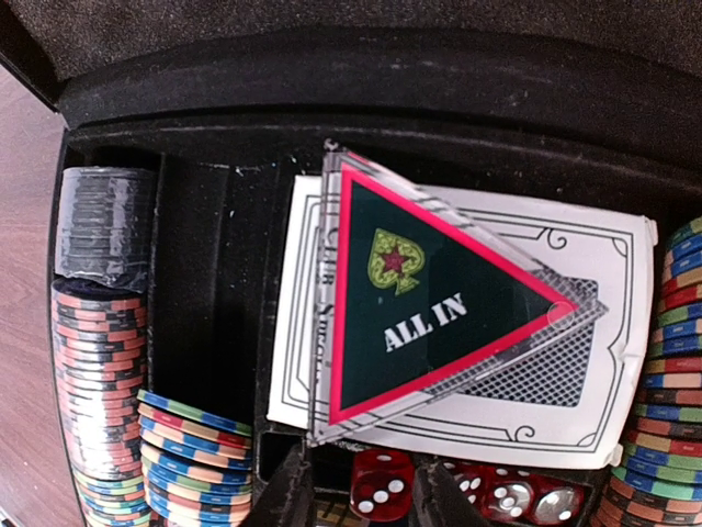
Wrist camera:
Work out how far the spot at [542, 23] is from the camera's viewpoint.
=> 60 millimetres
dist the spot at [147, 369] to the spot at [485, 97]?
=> 128 millimetres
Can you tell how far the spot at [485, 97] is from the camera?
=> 69 millimetres
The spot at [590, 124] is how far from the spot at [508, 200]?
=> 25 millimetres
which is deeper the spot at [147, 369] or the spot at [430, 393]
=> the spot at [147, 369]
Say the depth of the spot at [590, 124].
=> 64 millimetres
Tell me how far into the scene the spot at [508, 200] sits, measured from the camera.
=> 75 millimetres
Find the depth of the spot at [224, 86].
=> 81 millimetres
